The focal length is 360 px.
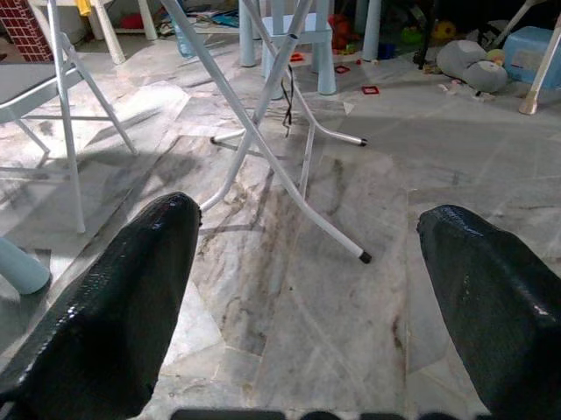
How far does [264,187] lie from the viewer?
118.2cm

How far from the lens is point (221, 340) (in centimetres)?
82.6

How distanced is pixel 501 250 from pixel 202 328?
0.86m

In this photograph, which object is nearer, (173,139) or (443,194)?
(443,194)

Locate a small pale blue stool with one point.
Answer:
(307,38)

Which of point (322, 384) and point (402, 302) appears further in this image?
point (402, 302)

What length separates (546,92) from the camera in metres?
1.51

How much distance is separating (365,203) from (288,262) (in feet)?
1.05

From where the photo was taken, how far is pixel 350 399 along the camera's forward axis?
2.389ft

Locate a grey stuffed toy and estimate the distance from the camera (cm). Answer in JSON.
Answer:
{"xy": [472, 66], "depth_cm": 150.0}

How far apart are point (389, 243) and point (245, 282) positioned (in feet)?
1.34

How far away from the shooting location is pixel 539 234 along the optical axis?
98.1cm

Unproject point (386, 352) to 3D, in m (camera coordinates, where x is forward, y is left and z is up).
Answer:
(0.790, -0.231, -0.319)

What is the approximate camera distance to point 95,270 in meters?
0.07

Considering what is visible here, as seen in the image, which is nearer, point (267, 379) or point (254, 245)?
point (267, 379)

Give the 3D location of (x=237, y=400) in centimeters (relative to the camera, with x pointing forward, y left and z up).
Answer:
(73.6, 9.1, -39.7)

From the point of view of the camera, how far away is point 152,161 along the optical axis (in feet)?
4.31

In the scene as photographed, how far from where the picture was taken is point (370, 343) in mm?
805

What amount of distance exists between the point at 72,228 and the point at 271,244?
0.62 meters
